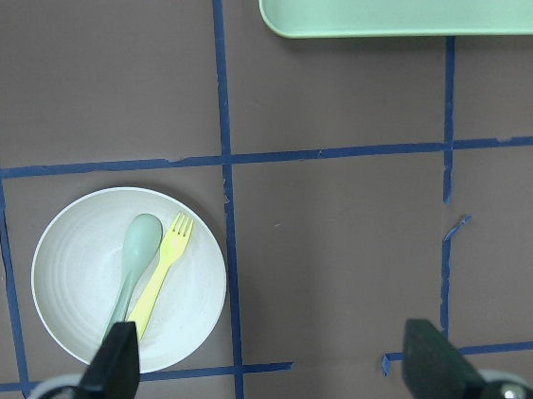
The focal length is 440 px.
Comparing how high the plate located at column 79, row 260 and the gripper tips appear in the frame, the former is higher.
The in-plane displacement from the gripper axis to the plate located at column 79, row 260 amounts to 18.7 cm to the left and 6.3 cm down.
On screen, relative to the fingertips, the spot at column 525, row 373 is lower.
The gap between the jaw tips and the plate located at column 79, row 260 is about 36.1 cm.
